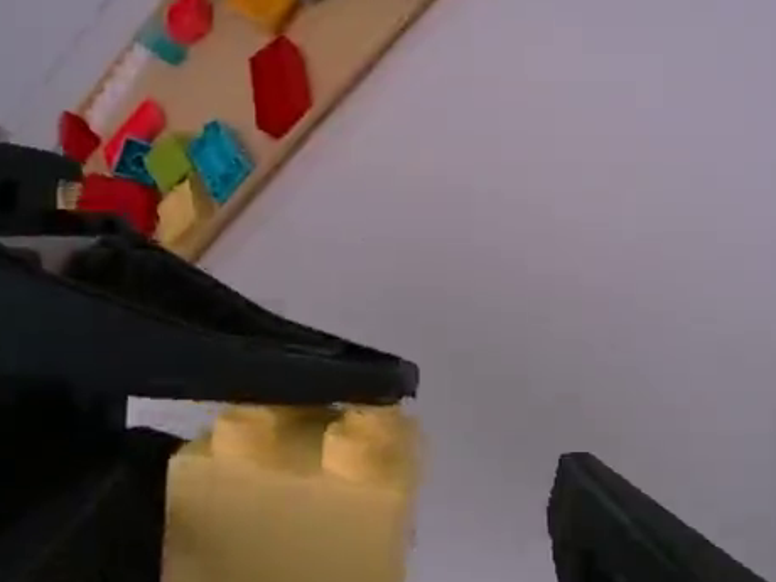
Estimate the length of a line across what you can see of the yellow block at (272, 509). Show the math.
True size ~ 3.3 cm
Endpoints: (165, 498), (413, 525)
Size in pixels = sqrt((413 - 165)**2 + (525 - 498)**2) = 249 px
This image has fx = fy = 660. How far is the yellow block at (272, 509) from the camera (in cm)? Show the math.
Depth = focal length * true size / size in pixels = 660 * 3.3 / 249 = 8.7 cm
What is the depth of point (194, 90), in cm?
53.3
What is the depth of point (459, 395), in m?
0.309
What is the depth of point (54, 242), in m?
0.126
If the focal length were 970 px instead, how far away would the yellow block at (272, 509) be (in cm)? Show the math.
Depth = focal length * true size / size in pixels = 970 * 3.3 / 249 = 12.9 cm
